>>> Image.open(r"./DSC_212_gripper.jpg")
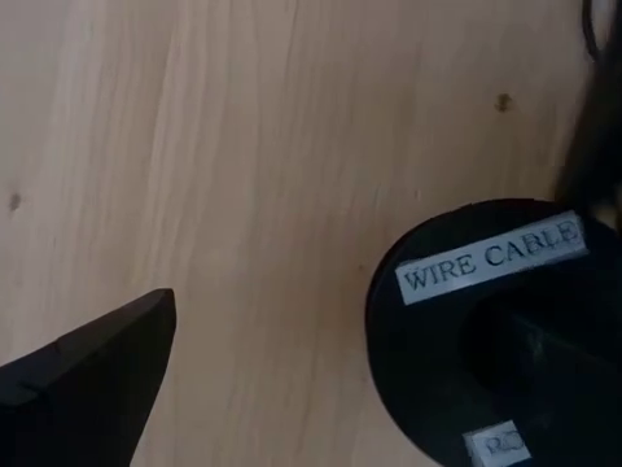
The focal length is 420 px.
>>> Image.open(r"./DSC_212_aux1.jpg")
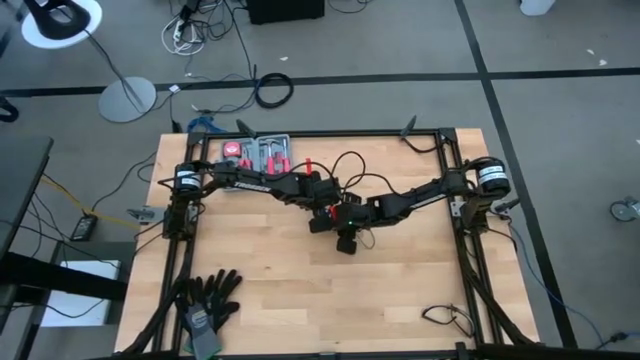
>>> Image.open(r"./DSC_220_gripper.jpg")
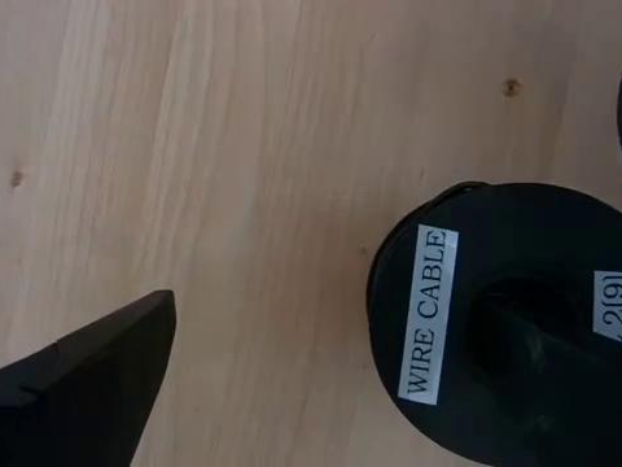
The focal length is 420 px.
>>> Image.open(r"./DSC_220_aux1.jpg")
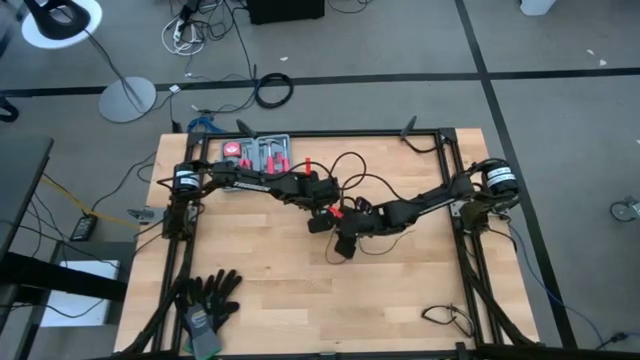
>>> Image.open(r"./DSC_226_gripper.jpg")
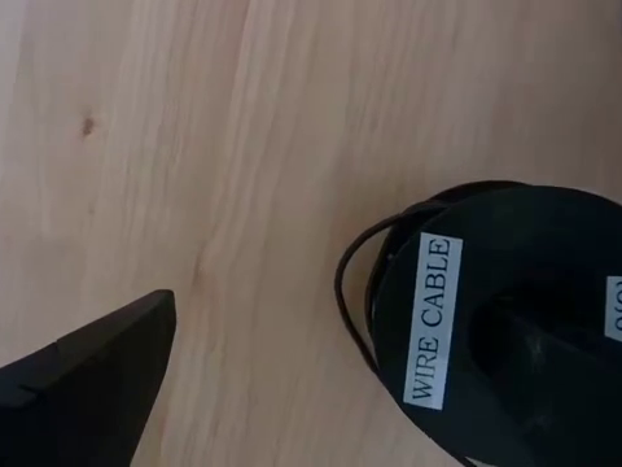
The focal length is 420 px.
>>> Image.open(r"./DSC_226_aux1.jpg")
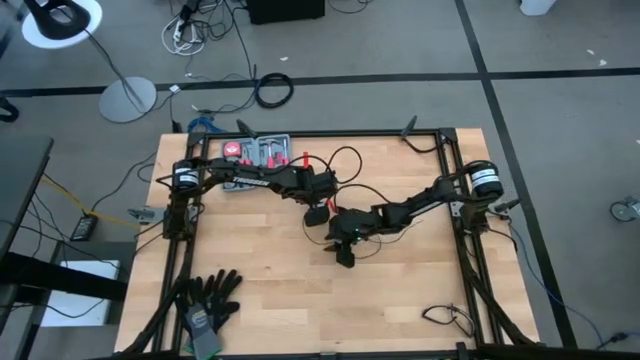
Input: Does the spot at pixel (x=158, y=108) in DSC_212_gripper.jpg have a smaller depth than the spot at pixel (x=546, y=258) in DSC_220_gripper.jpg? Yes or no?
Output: No.
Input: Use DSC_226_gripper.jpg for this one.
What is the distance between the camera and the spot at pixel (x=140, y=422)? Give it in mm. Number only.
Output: 85
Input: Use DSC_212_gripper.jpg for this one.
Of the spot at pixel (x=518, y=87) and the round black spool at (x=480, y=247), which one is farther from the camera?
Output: spot at pixel (x=518, y=87)
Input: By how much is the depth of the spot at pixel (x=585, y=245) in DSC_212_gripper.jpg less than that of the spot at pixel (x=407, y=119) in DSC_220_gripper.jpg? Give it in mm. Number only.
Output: 39
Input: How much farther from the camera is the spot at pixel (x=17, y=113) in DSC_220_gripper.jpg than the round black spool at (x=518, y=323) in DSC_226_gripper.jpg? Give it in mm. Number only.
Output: 61
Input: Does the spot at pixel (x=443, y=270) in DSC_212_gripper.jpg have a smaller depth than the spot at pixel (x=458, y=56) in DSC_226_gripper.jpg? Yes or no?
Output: Yes.
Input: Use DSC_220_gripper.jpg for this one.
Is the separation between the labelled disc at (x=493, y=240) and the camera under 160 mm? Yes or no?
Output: Yes.
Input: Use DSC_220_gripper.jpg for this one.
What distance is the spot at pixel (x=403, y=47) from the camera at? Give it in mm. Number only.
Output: 138
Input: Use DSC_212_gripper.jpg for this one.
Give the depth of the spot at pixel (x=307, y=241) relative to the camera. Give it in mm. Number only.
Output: 139
